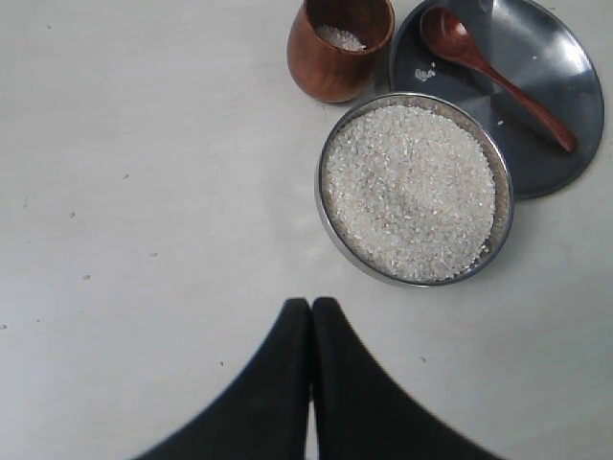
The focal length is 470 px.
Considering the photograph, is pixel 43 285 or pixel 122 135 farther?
pixel 122 135

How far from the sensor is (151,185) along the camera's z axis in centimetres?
35.0

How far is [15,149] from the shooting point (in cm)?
34.0

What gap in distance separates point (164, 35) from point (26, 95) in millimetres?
113

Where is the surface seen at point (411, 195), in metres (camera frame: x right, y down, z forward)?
(0.074, -0.010, 0.328)

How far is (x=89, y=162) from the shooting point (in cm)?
34.6

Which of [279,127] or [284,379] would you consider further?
[279,127]

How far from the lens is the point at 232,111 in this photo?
37.8 cm

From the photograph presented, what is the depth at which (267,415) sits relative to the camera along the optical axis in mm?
68

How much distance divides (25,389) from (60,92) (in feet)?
0.686

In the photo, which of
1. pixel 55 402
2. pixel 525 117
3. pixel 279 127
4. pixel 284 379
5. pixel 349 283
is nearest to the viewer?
pixel 284 379

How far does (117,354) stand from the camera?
31.3cm

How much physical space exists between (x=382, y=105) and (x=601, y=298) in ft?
0.799

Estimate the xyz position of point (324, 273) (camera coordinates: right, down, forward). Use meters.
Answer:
(0.014, 0.049, 0.354)

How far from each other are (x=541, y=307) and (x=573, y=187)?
0.375 feet

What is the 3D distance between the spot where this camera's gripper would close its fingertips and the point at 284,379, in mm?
41

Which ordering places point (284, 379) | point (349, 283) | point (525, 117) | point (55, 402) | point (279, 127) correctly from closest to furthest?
point (284, 379)
point (55, 402)
point (349, 283)
point (279, 127)
point (525, 117)

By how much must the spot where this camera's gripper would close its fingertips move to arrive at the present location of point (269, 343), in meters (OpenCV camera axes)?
(-0.009, -0.006, -0.028)

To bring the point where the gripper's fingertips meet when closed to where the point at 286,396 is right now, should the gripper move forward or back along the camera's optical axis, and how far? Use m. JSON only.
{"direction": "back", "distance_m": 0.046}

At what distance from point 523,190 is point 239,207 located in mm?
237

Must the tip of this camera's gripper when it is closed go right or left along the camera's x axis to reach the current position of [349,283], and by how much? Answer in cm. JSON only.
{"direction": "right", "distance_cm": 3.1}

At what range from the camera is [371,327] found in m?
0.349

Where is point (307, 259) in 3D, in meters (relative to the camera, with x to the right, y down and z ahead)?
(0.002, 0.038, 0.355)

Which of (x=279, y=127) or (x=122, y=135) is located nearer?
(x=122, y=135)

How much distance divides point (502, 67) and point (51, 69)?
38.0 cm

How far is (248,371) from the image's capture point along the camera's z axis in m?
0.082

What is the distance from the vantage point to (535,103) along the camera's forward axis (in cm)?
41.6
